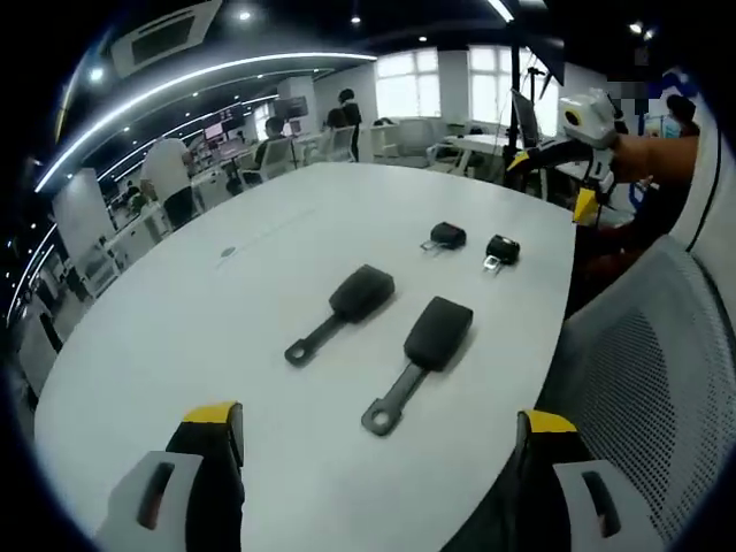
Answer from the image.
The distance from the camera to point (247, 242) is 458 mm.
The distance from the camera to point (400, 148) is 3355 mm.
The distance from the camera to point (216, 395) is 209 mm.
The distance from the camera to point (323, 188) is 677 mm.
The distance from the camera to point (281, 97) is 3428 mm.
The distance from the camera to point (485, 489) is 140 mm.
